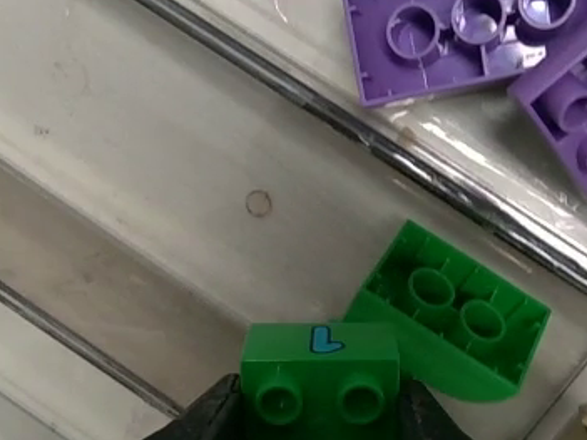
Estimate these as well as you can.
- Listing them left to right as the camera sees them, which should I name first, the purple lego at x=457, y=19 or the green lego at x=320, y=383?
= the green lego
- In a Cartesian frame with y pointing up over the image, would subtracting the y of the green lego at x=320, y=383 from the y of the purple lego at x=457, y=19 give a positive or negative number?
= positive
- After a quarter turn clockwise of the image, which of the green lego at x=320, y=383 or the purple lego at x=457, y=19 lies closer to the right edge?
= the purple lego
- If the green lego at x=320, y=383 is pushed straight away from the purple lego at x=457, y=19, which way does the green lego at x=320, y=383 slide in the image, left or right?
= left
